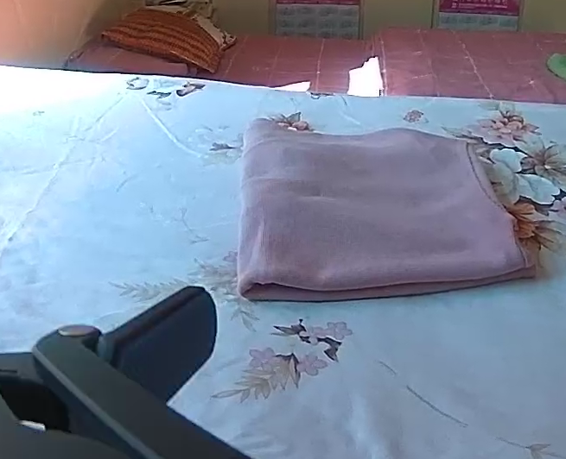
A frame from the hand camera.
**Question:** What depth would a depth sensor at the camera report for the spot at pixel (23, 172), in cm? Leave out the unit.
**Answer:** 70.2

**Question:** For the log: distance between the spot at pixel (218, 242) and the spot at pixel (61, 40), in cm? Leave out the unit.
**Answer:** 152.4

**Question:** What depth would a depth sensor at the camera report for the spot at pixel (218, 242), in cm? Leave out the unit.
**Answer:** 61.1

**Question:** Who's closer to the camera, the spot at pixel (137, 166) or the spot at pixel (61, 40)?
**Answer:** spot at pixel (137, 166)

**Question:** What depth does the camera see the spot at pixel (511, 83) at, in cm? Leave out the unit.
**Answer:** 175.2

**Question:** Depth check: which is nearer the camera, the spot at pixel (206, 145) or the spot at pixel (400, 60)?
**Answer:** spot at pixel (206, 145)

